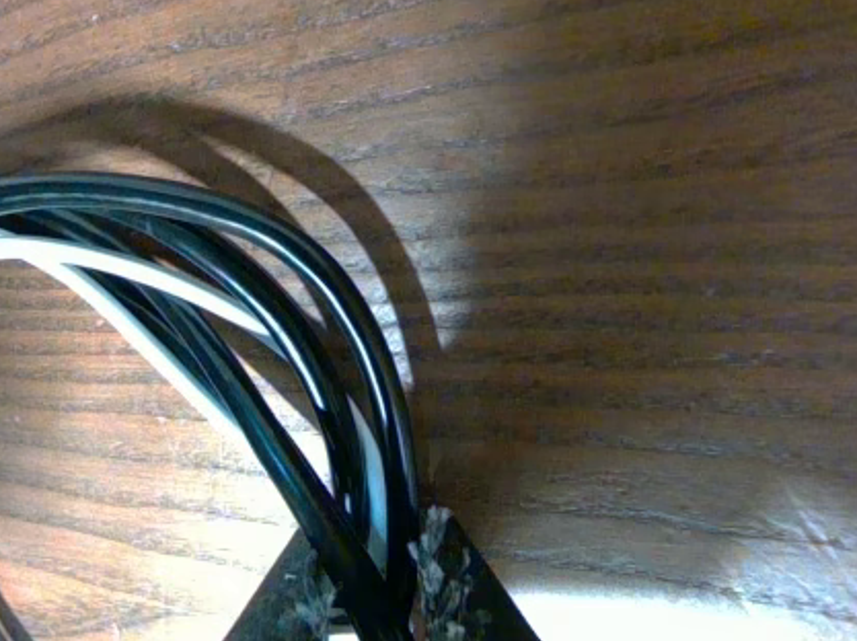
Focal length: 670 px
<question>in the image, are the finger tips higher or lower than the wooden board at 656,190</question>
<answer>In the image, the finger tips appear lower than the wooden board at 656,190.</answer>
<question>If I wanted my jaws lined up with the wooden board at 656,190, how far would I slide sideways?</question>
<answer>That's 0.03 meters to the right.</answer>
